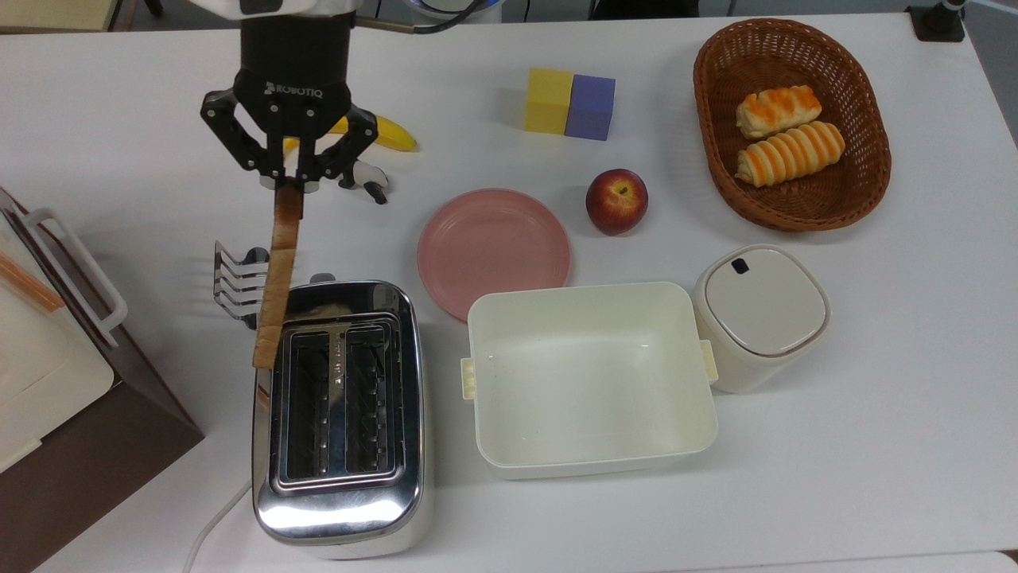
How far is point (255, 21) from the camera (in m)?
0.47
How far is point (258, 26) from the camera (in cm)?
46.8
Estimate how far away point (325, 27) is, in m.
0.48
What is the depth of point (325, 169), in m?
0.56
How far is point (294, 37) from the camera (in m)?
0.47
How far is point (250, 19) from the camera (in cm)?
46.9
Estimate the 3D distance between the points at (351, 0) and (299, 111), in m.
0.10
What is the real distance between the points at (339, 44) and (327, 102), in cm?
5.2
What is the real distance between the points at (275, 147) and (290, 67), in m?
0.08
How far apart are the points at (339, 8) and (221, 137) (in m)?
0.14
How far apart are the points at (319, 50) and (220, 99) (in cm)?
9.5
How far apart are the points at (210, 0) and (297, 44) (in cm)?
7.2
